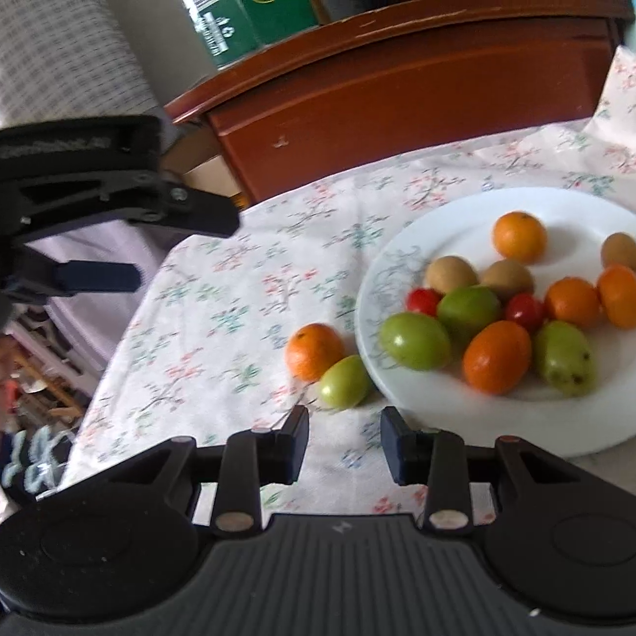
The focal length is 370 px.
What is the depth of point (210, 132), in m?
0.337
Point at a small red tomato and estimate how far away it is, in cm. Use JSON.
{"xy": [423, 301], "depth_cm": 19.1}
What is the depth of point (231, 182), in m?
0.506
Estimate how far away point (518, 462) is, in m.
0.073
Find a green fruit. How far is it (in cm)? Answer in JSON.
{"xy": [415, 341], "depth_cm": 16.1}
